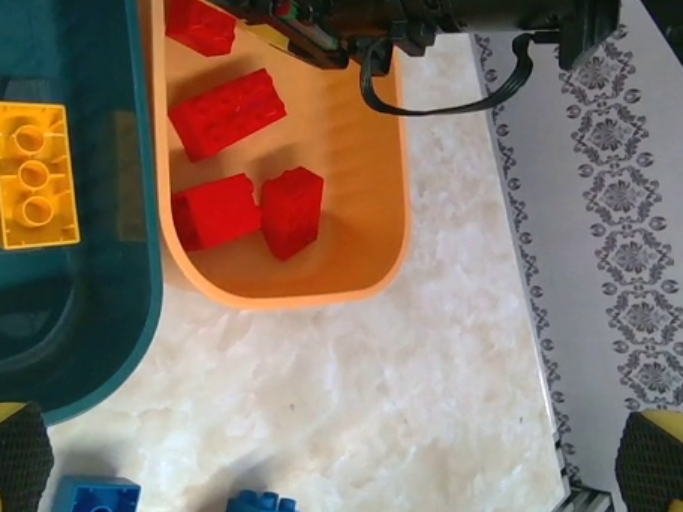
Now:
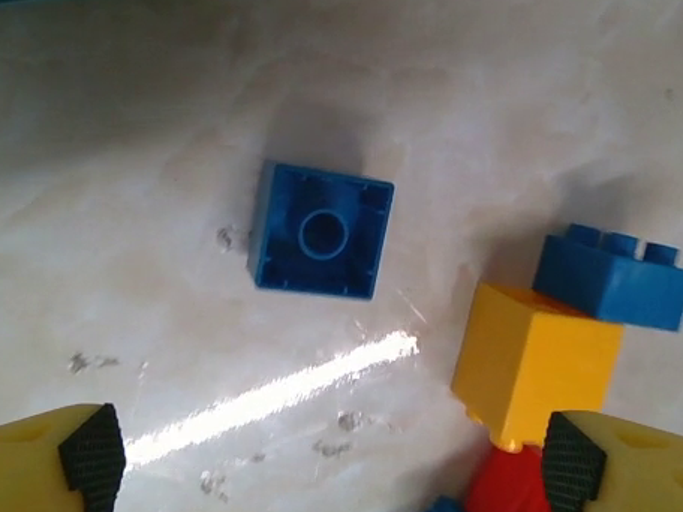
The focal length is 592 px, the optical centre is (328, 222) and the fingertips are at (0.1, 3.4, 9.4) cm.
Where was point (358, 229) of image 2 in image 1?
out of view
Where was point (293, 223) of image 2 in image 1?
out of view
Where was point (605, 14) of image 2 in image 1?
[256, 368]
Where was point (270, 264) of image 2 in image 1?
out of view
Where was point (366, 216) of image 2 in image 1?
[123, 505]
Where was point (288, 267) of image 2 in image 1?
out of view
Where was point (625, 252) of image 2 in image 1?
[266, 507]
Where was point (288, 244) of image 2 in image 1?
out of view
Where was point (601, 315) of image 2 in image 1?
out of view
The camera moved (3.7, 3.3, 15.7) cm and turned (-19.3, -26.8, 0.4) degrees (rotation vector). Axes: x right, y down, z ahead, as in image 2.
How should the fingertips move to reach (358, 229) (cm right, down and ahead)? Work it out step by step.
Same point in image 1: out of view, so can't triangulate
Estimated depth ≈ 15.4 cm
Right of the camera = (x − centre x) × depth / focal length = (358 − 328) × 15.4 / 592 = 0.8 cm
Down from the camera = (y − centre y) × depth / focal length = (229 − 222) × 15.4 / 592 = 0.2 cm
From the fingertips = (right, down, depth) − fingertips = (0.8, 0.2, 15.4) − (0.1, 3.4, 9.4) = (0.7, -3.2, 6.0) cm
If I closed now, would that point be between the fingertips? no
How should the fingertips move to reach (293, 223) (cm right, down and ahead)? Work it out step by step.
Same point in image 1: out of view, so can't triangulate
Estimated depth ≈ 15.0 cm
Right of the camera = (x − centre x) × depth / focal length = (293 − 328) × 15.0 / 592 = -0.9 cm
Down from the camera = (y − centre y) × depth / focal length = (223 − 222) × 15.0 / 592 = 0.0 cm
From the fingertips = (right, down, depth) − fingertips = (-0.9, 0.0, 15.0) − (0.1, 3.4, 9.4) = (-1.0, -3.4, 5.6) cm
If I closed now, would that point be between the fingertips? no
